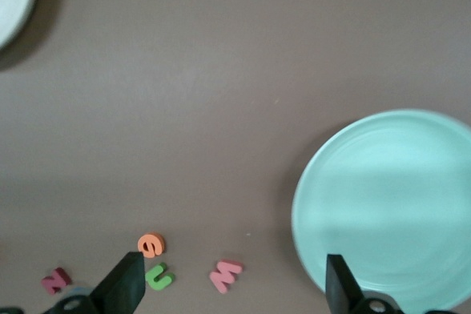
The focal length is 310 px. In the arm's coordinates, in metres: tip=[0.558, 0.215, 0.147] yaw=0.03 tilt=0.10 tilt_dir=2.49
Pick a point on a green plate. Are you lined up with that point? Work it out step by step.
Green plate: at (404, 203)
Where the gripper would land: (257, 198)
Error right in the image ≈ 0.144 m
Error up in the image ≈ -0.004 m
Image right, in the arm's axes = (cos(yaw), sin(yaw)) = (cos(0.03), sin(0.03)) = (1.000, 0.030)
Image up, in the arm's axes = (-sin(yaw), cos(yaw)) = (-0.030, 1.000)
Move = error right × image right + error up × image up = 0.144 × (1.000, 0.030) + (-0.004) × (-0.030, 1.000) = (0.144, 0.000) m
Goal = tip + move = (0.558, 0.215) + (0.144, 0.000) = (0.702, 0.215) m
Length of the move = √(0.144² + 0.000²) = 0.144 m
Lined up (within 0.02 m)? 0.144 ≥ 0.02, so no
